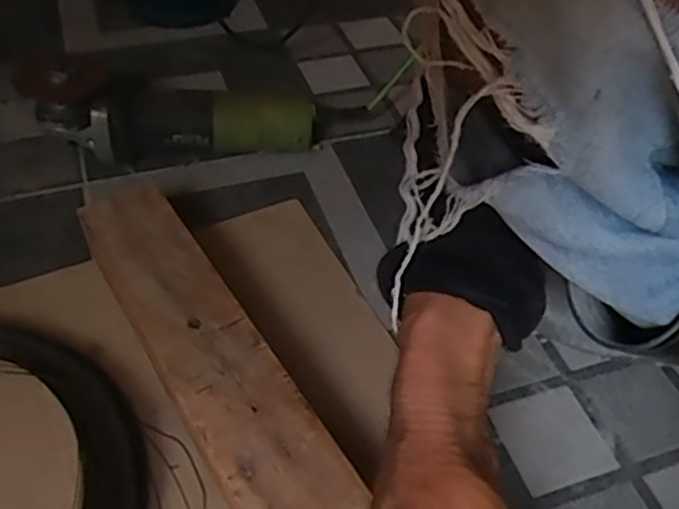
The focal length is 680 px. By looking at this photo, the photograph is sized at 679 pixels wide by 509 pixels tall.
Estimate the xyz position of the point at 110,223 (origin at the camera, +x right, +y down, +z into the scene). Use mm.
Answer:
(-188, -26, 556)

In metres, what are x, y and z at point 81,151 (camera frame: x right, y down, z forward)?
(-0.256, -0.102, 0.670)

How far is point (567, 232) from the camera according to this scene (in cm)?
22.8

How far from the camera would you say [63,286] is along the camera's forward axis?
57.5 cm

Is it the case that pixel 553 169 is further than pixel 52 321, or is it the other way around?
pixel 52 321

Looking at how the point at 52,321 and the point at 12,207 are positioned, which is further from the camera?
the point at 12,207

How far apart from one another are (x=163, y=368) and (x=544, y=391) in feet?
0.938

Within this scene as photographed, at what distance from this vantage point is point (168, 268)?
526 mm

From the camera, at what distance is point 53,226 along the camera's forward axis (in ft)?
2.160

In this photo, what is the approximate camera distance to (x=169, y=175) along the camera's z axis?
2.245 ft

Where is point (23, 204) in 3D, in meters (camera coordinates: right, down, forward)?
(-0.310, -0.050, 0.665)

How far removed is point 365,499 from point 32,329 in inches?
12.02

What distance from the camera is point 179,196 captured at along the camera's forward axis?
657 millimetres

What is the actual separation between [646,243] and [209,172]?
518mm

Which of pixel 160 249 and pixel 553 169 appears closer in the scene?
pixel 553 169

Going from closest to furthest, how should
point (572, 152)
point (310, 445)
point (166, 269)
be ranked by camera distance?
point (572, 152), point (310, 445), point (166, 269)

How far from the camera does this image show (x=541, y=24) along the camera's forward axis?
175 mm

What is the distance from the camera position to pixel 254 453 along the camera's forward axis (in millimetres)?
426

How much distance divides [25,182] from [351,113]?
337mm

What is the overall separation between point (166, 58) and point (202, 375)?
494 mm

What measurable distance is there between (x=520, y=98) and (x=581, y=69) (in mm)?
18

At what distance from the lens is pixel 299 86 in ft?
2.819

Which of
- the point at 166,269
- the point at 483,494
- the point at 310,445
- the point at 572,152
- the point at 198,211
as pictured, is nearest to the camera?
the point at 572,152
